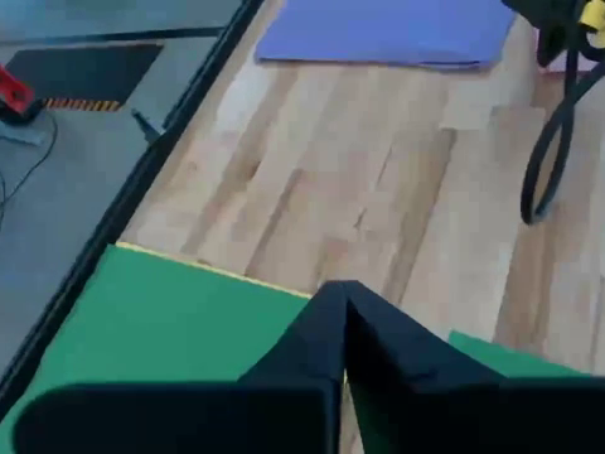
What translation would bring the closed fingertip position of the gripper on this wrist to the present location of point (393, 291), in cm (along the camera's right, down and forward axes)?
(6.2, 3.3, 22.1)

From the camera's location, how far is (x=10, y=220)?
2117 mm

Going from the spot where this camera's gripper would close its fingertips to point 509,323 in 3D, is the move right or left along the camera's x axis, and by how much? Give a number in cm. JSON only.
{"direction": "right", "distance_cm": 13.6}

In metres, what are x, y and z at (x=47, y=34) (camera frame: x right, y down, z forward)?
(-1.939, -1.460, 3.120)

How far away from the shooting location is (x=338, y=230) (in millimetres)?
377

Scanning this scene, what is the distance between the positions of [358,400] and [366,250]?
0.274 m

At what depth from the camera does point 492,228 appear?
324 mm

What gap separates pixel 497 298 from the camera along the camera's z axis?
0.978 feet

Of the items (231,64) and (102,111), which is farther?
(102,111)

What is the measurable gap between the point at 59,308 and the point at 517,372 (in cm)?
44.2

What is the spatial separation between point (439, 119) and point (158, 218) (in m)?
0.324

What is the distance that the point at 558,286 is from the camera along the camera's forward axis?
0.286 meters

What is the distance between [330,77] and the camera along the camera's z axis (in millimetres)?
479

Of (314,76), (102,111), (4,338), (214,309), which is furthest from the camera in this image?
(102,111)

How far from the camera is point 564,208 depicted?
31.1 centimetres

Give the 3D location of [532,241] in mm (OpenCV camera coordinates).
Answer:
(177, 11, 308)

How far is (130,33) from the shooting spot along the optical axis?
263.7 cm

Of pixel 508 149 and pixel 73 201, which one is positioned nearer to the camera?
pixel 508 149

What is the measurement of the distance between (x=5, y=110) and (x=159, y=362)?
9.002 feet

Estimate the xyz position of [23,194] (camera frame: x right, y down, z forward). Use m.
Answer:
(-1.488, -0.171, 2.188)

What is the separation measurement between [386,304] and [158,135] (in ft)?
1.624

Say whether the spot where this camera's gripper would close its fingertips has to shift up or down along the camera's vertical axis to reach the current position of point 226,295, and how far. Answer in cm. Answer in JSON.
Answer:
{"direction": "down", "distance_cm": 4.4}

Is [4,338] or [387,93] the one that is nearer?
[387,93]

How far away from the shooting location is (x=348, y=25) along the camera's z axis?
51.0 centimetres

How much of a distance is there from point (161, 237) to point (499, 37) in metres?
0.415

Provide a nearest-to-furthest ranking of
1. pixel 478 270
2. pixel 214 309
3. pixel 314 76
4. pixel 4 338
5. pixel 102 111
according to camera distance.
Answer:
pixel 478 270 < pixel 214 309 < pixel 314 76 < pixel 4 338 < pixel 102 111

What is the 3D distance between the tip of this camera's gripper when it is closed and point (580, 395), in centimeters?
7.6
